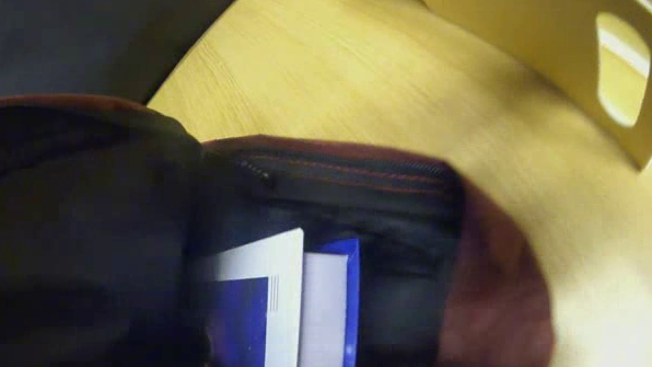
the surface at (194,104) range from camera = 43 cm.
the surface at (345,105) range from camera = 29 cm.
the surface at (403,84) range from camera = 26 cm.
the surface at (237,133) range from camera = 35 cm.
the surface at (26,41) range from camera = 29 cm.
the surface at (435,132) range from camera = 23 cm.
